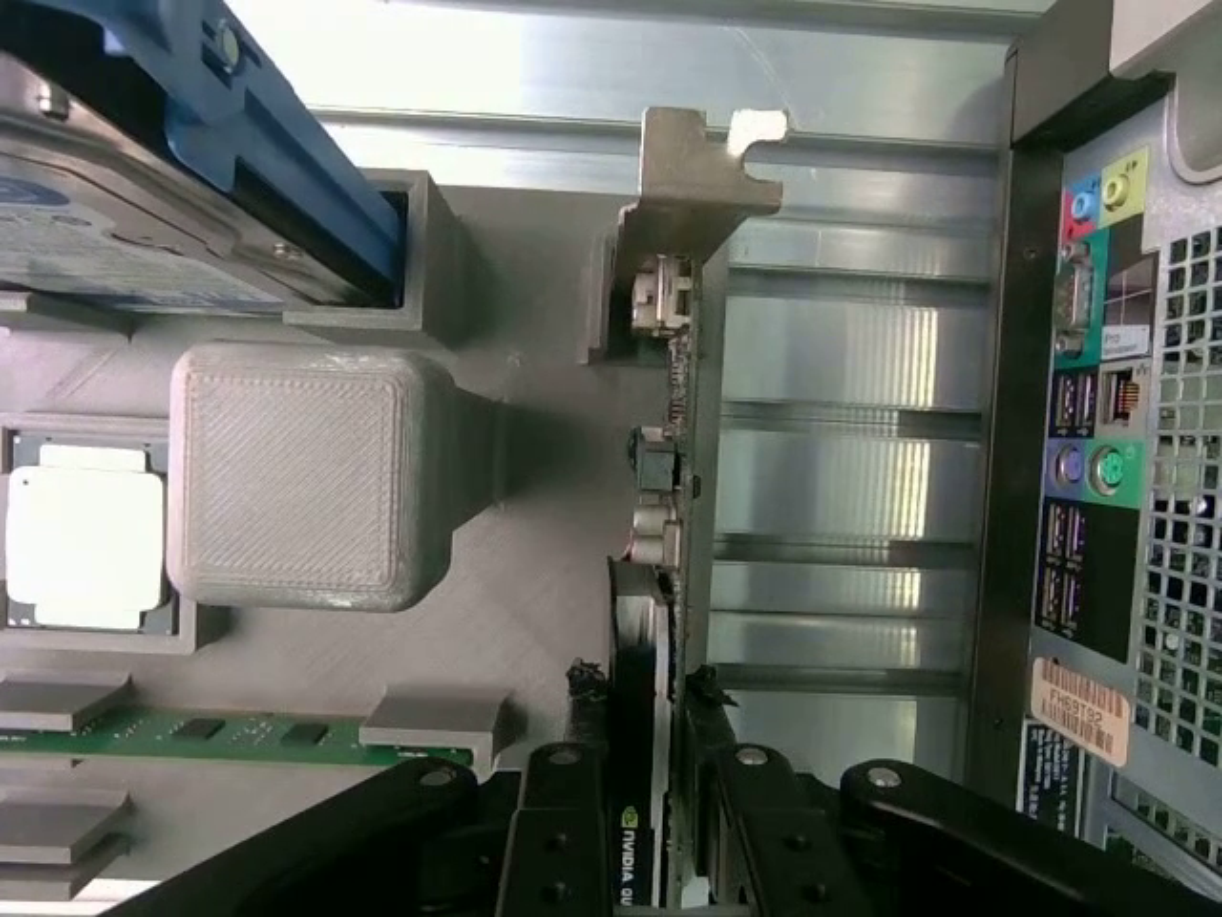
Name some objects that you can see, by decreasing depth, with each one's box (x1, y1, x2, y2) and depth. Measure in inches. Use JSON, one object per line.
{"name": "gray plastic block", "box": [359, 688, 514, 778], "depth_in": 8.2}
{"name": "gray plastic block", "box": [0, 787, 130, 865], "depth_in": 8.1}
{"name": "green RAM stick", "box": [0, 707, 474, 768], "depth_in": 8.0}
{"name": "gray plastic block", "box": [0, 671, 130, 732], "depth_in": 8.0}
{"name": "gray plastic block", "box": [0, 835, 130, 902], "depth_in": 7.8}
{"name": "gray plastic block", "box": [0, 290, 132, 340], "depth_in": 7.7}
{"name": "gray plastic block", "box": [283, 170, 475, 346], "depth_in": 7.3}
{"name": "gray plastic block", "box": [166, 344, 474, 611], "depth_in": 3.1}

